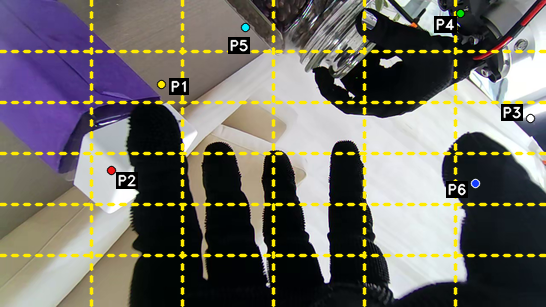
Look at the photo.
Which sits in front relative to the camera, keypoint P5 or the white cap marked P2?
the white cap marked P2
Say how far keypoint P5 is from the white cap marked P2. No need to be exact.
14 inches
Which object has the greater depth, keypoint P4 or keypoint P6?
keypoint P4
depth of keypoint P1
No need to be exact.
13 inches
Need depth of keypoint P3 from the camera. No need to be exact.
67 inches
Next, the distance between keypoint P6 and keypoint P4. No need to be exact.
10 inches
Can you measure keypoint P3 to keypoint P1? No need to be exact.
97 inches
